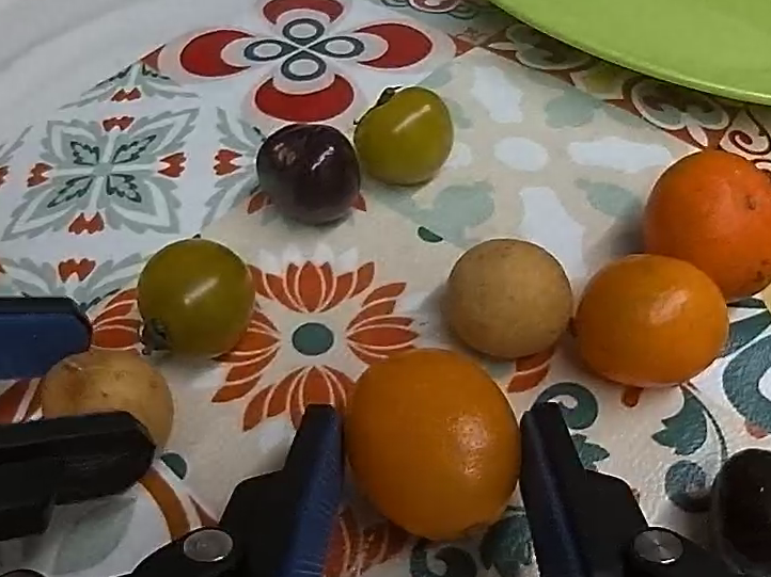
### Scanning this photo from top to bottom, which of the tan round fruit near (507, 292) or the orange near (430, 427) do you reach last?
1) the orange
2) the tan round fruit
1)

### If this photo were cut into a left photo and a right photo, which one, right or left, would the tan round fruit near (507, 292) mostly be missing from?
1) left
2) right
1)

